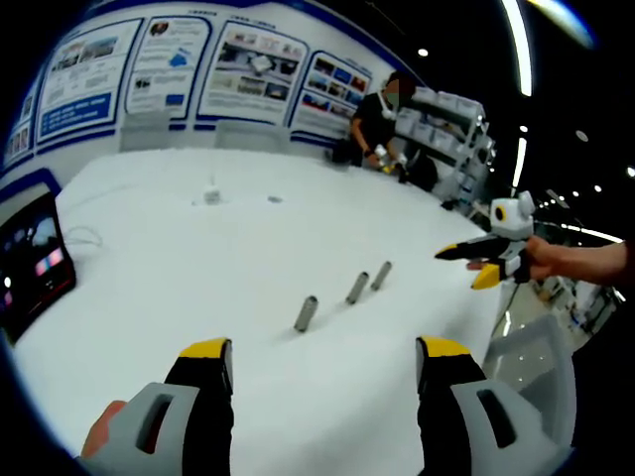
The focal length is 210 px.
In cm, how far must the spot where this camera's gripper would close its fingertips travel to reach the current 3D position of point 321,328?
15.0

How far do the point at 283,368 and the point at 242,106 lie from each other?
2.184 metres

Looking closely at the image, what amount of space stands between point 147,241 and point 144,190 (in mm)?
225

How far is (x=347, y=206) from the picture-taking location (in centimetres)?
65.7

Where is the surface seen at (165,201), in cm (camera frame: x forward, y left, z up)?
(37.3, 34.9, 9.2)

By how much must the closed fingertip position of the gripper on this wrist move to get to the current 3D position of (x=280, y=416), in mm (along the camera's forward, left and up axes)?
(32, 42, -106)

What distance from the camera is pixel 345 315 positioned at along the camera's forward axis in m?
0.286

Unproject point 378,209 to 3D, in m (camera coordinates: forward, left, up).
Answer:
(0.743, -0.211, 0.121)

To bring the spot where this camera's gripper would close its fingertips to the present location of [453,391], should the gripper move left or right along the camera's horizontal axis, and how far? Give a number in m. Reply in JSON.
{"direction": "right", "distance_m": 0.046}

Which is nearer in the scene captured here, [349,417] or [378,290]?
[349,417]

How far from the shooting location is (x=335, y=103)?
2164 millimetres

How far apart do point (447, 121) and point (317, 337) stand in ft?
10.213

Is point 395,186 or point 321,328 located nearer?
point 321,328

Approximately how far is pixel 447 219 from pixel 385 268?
997 mm

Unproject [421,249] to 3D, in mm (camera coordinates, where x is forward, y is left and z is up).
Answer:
(571, -295, -19)

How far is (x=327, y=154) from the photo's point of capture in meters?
1.100

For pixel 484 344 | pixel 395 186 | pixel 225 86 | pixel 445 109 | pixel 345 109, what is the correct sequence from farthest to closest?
1. pixel 345 109
2. pixel 445 109
3. pixel 225 86
4. pixel 395 186
5. pixel 484 344

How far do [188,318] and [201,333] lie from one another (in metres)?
0.027

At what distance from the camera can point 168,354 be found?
154 mm

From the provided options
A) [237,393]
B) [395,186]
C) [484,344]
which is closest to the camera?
[237,393]

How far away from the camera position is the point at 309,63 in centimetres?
165.1

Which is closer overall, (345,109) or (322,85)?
(322,85)

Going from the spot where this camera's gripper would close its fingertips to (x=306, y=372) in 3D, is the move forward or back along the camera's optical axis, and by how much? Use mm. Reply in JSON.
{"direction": "forward", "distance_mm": 83}

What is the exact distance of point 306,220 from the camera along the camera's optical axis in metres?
0.490

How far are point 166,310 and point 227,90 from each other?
2.075m

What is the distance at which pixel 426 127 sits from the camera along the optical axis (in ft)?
7.047

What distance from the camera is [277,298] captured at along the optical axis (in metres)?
0.275
